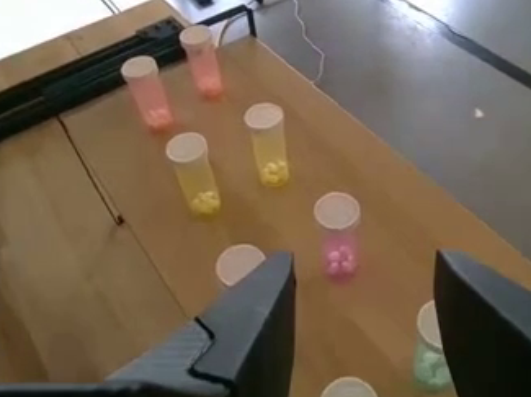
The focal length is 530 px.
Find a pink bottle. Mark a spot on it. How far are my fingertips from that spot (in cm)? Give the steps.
Where the fingertips would meet: at (373, 269), depth ≈ 10.9 cm
Pink bottle: at (198, 40), depth ≈ 42.5 cm
Forward = object depth - fingertip depth = 42.5 - 10.9 = 31.6 cm
Right of the fingertips ≈ -11.0 cm
Down from the fingertips ≈ -13.0 cm
Straight-line distance = √(forward² + right² + down²) = √(31.6² + (-11.0)² + (-13.0)²) = 35.9 cm
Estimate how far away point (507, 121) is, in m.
1.86
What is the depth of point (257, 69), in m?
0.49
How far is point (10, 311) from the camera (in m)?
0.50
